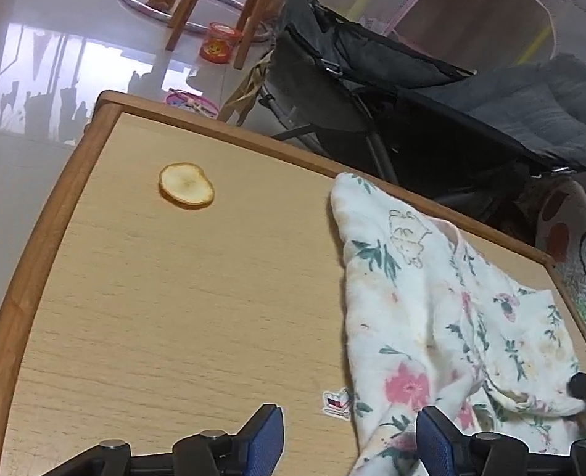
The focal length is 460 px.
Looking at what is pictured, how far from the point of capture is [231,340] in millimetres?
218

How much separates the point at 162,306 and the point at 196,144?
0.157 metres

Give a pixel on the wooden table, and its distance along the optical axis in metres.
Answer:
(143, 311), 0.208 metres

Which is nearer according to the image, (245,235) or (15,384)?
(15,384)

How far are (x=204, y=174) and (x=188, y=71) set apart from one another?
4.706 ft

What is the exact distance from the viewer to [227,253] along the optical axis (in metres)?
0.264

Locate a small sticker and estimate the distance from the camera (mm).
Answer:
(337, 403), 217 mm

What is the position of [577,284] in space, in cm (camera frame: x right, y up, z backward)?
(68.1, -9.4, -96.1)

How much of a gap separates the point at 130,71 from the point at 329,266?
4.572 ft

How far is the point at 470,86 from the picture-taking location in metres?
1.084

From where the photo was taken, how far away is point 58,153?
0.979 meters

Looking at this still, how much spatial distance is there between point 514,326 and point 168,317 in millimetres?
267

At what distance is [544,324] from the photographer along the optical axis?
343 mm

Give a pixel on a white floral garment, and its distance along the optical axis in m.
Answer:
(420,323), 0.254 m

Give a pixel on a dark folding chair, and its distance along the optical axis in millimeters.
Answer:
(451, 113), 694 millimeters

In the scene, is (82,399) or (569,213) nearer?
(82,399)

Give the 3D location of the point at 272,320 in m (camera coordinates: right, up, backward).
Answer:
(-0.011, -0.043, -0.241)

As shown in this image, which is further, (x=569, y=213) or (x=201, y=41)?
(x=201, y=41)

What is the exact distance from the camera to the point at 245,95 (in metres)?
0.912

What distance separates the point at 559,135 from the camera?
85.1cm

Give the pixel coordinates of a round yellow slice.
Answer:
[186, 184]

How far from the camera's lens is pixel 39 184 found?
883 mm
